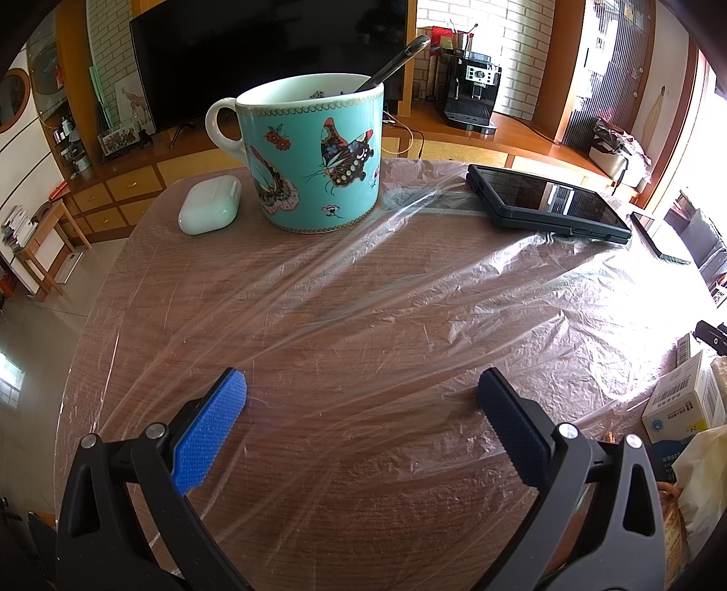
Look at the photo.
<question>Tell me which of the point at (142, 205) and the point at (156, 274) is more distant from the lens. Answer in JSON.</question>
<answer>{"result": "point at (142, 205)"}</answer>
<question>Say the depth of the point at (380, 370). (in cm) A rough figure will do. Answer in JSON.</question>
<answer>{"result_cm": 12}</answer>
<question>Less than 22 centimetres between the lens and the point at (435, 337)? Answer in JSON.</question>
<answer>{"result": true}</answer>
